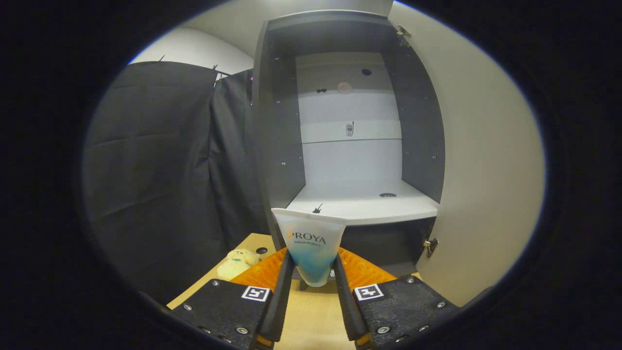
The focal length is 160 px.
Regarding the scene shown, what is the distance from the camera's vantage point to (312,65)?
1.371ft

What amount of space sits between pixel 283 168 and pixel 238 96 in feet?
2.576

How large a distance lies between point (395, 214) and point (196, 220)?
0.912 metres

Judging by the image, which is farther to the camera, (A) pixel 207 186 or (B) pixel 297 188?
(A) pixel 207 186

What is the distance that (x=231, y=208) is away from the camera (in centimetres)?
81.4

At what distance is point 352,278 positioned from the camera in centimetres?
8.5

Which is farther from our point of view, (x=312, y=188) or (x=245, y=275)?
(x=312, y=188)

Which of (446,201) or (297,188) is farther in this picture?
(297,188)

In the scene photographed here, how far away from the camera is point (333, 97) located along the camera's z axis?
454 mm

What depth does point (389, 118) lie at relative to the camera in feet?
1.461

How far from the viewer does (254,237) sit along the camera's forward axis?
684 mm

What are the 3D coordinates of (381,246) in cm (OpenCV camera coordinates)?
(19.6, 21.8, 40.3)

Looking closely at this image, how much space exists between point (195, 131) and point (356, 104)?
86.4 cm

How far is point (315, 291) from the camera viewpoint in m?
0.372

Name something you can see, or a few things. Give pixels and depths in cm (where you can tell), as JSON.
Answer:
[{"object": "pale plush toy", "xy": [237, 262], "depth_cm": 40.6}, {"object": "hinge", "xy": [430, 245], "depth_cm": 23.8}, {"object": "wooden table", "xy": [311, 316]}, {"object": "dark cabinet", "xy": [277, 146], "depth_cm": 31.4}]

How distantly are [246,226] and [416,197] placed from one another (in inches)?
34.34

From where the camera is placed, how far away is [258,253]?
56.8 cm

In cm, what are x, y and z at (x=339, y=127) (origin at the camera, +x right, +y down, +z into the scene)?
(8.2, -20.1, 48.3)
